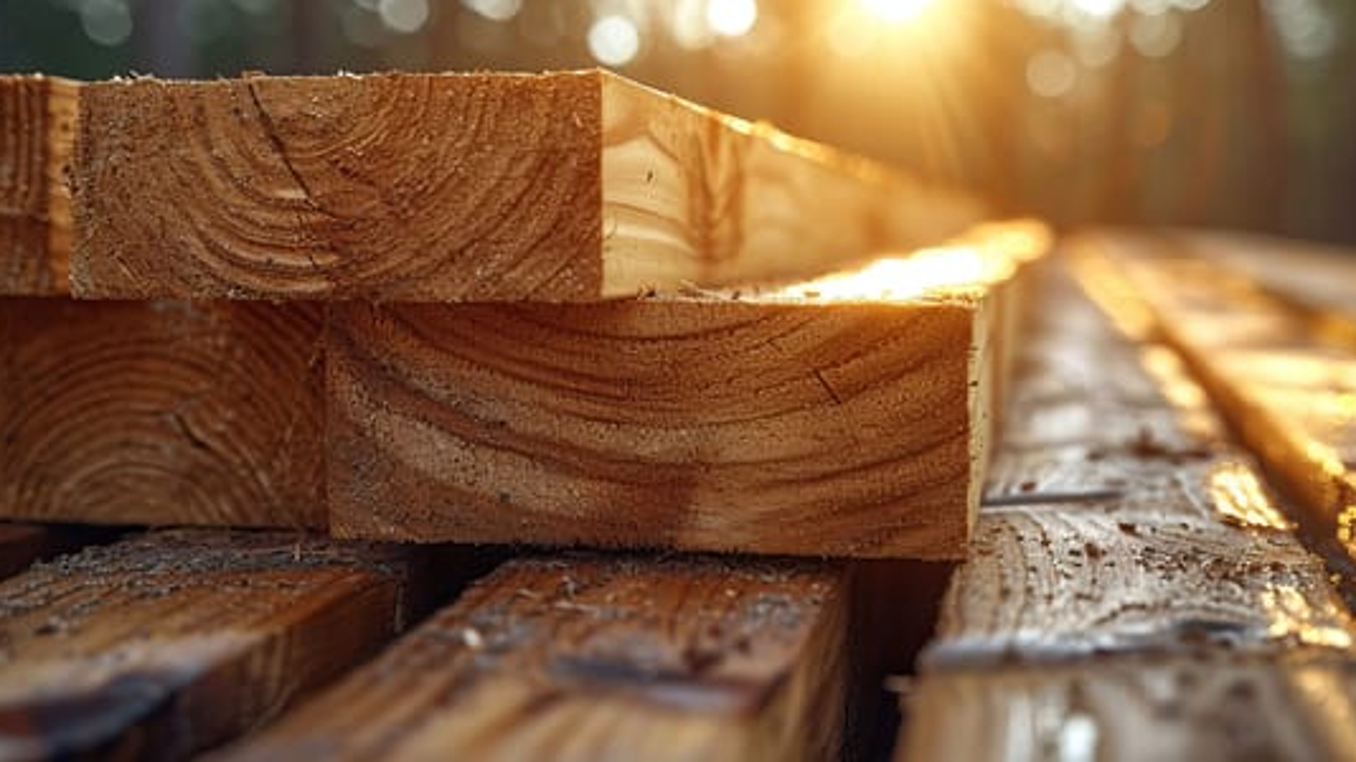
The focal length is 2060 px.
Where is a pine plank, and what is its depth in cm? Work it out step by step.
Pixel: (460, 194)
Edge pixels: (72, 186), (978, 209)
Apparent span = √((978 - 72)² + (209 - 186)²) = 906 px
Actual span ≈ 18.0 cm
Depth = focal length · actual span / apparent span = 2060 · 18.0 / 906 = 40.9 cm
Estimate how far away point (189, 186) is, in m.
0.413
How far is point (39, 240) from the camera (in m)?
0.447
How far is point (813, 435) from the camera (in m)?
0.408
